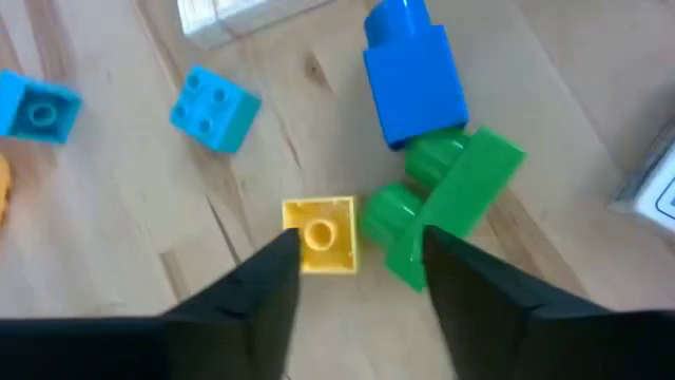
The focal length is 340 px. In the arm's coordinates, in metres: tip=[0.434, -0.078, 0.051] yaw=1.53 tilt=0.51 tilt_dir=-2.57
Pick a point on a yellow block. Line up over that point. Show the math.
Yellow block: at (322, 215)
Spot straight below the gripper: (386, 237)
Offset right in the image ≈ -0.027 m
Offset up in the image ≈ 0.009 m
Image right, in the arm's axes = (cos(yaw), sin(yaw)) = (cos(1.53), sin(1.53)) = (0.041, 0.999)
Image up, in the arm's axes = (-sin(yaw), cos(yaw)) = (-0.999, 0.041)
Move = offset right × image right + offset up × image up = -0.027 × (0.041, 0.999) + 0.009 × (-0.999, 0.041) = (-0.010, -0.027) m
New position = tip + move = (0.434, -0.078) + (-0.010, -0.027) = (0.424, -0.105) m
Distance to move = √((-0.010)² + (-0.027)²) = 0.029 m
Lined up already (within 0.02 m)? 0.029 ≥ 0.02, so no
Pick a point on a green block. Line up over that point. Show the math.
Green block: at (465, 165)
Spot straight below the gripper: (386, 237)
Offset right in the image ≈ 0.030 m
Offset up in the image ≈ 0.028 m
Image right, in the arm's axes = (cos(yaw), sin(yaw)) = (cos(1.53), sin(1.53)) = (0.041, 0.999)
Image up, in the arm's axes = (-sin(yaw), cos(yaw)) = (-0.999, 0.041)
Move = offset right × image right + offset up × image up = 0.030 × (0.041, 0.999) + 0.028 × (-0.999, 0.041) = (-0.027, 0.031) m
New position = tip + move = (0.434, -0.078) + (-0.027, 0.031) = (0.407, -0.047) m
Distance to move = √((-0.027)² + 0.031²) = 0.041 m
Lined up already (within 0.02 m)? 0.041 ≥ 0.02, so no
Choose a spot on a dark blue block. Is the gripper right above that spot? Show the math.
Dark blue block: at (418, 95)
Spot straight below the gripper: (386, 237)
Offset right in the image ≈ 0.014 m
Offset up in the image ≈ 0.054 m
Image right, in the arm's axes = (cos(yaw), sin(yaw)) = (cos(1.53), sin(1.53)) = (0.041, 0.999)
Image up, in the arm's axes = (-sin(yaw), cos(yaw)) = (-0.999, 0.041)
Move = offset right × image right + offset up × image up = 0.014 × (0.041, 0.999) + 0.054 × (-0.999, 0.041) = (-0.053, 0.016) m
New position = tip + move = (0.434, -0.078) + (-0.053, 0.016) = (0.381, -0.062) m
Distance to move = √((-0.053)² + 0.016²) = 0.055 m
Lined up (within 0.02 m)? 0.055 ≥ 0.02, so no
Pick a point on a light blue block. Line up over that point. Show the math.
Light blue block: at (214, 112)
Spot straight below the gripper: (386, 237)
Offset right in the image ≈ -0.082 m
Offset up in the image ≈ 0.058 m
Image right, in the arm's axes = (cos(yaw), sin(yaw)) = (cos(1.53), sin(1.53)) = (0.041, 0.999)
Image up, in the arm's axes = (-sin(yaw), cos(yaw)) = (-0.999, 0.041)
Move = offset right × image right + offset up × image up = -0.082 × (0.041, 0.999) + 0.058 × (-0.999, 0.041) = (-0.061, -0.080) m
New position = tip + move = (0.434, -0.078) + (-0.061, -0.080) = (0.373, -0.158) m
Distance to move = √((-0.061)² + (-0.080)²) = 0.101 m
Lined up already (within 0.02 m)? 0.101 ≥ 0.02, so no
